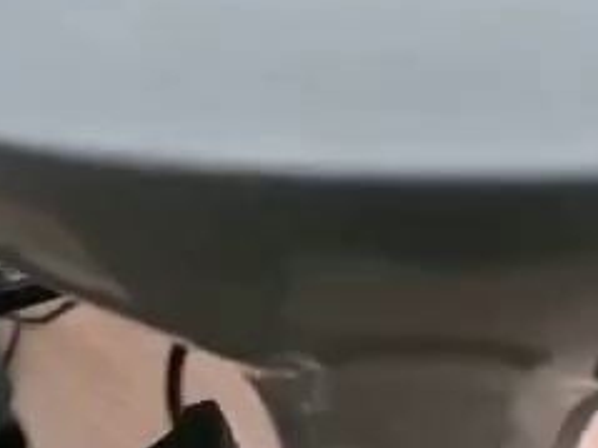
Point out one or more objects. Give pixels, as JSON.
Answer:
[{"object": "white lightbulb", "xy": [416, 128]}]

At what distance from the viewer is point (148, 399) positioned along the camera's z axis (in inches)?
19.32

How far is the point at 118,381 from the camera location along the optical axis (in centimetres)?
50.7

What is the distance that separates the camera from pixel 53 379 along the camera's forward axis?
51.5 cm

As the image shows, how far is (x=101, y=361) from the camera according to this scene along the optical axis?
52.7 centimetres

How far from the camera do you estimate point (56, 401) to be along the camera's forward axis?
0.495 meters
